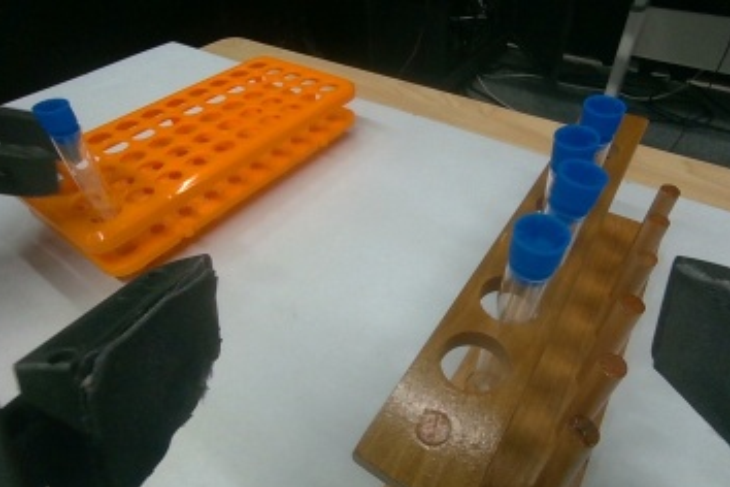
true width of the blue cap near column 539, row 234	0.014 m
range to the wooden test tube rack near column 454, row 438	0.127 m
